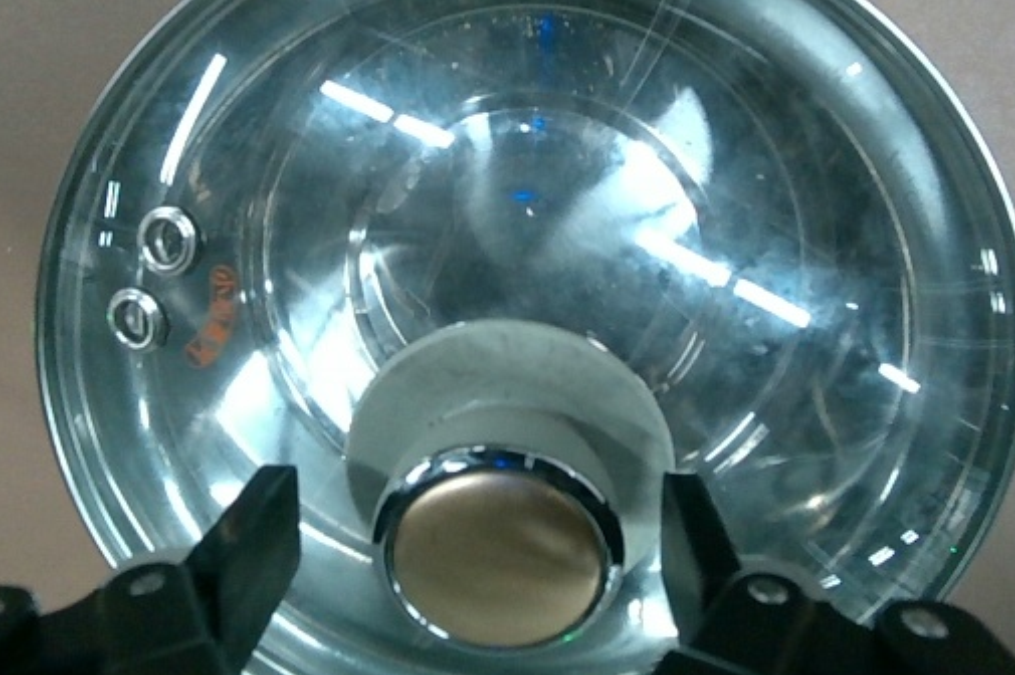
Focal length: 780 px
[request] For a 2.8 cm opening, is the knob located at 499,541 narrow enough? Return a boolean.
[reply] false
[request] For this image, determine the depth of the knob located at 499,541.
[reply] approximately 13.0 cm
